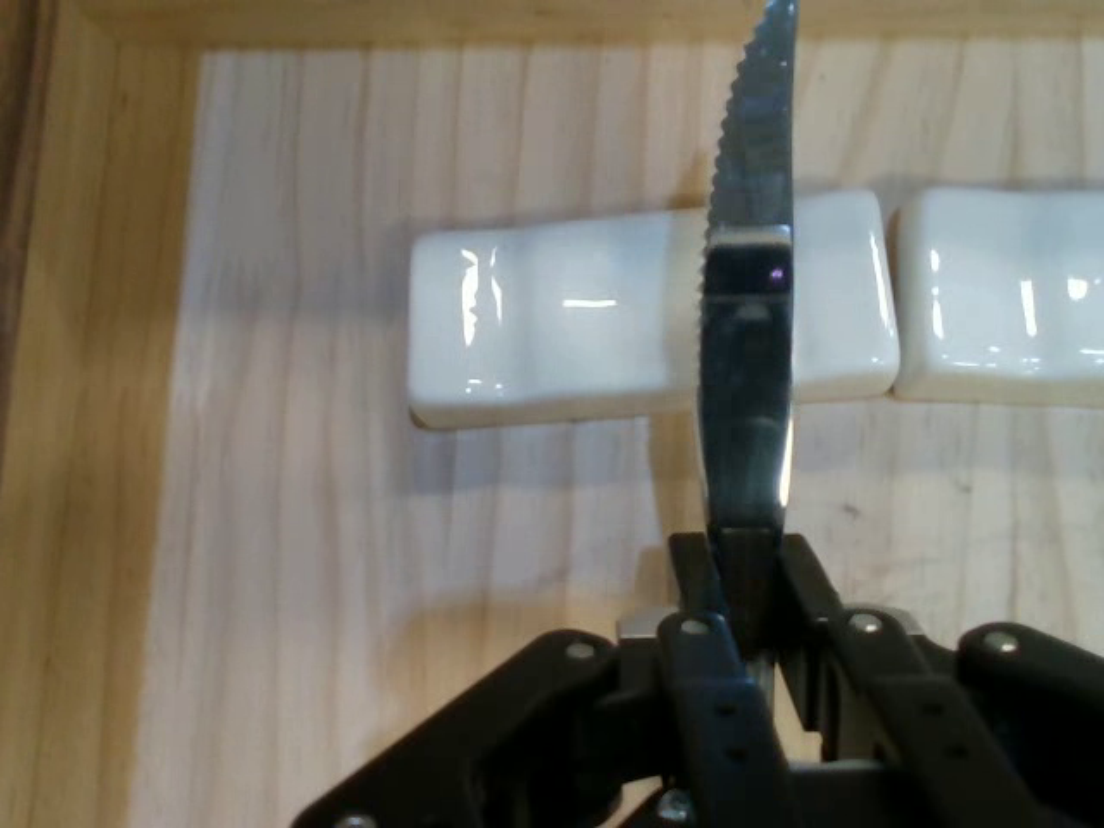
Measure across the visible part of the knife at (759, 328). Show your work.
True size ≈ 1.4 cm
Edge pixels: (701, 328), (791, 329)
Size in pixels = sqrt((791 - 701)^2 + (329 - 328)^2) = 90 px
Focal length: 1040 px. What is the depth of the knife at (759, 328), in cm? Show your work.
Distance = focal length * true size / size in pixels = 1040 * 1.4 / 90 = 16.2 cm
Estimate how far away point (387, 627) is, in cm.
23.8
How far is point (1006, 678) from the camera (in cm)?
13.1
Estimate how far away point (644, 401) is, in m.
0.229
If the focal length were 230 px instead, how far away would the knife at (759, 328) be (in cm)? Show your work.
Distance = focal length * true size / size in pixels = 230 * 1.4 / 90 = 3.6 cm
